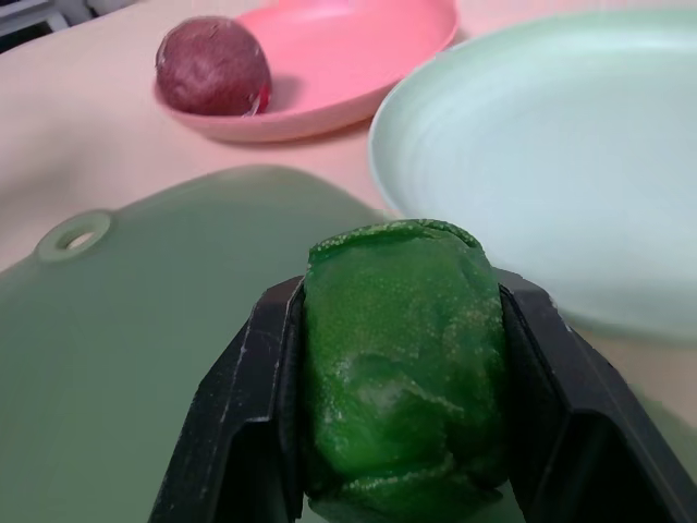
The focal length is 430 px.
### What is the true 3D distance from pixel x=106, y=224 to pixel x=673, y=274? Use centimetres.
Just about 23.5 centimetres.

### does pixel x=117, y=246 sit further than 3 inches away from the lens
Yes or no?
Yes.

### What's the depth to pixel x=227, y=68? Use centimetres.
Approximately 22.8 centimetres.

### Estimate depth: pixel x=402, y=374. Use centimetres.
I'd estimate 6.0 centimetres.

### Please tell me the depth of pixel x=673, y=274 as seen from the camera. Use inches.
I'd estimate 5.1 inches.

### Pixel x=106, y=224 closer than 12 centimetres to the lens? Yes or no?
No.

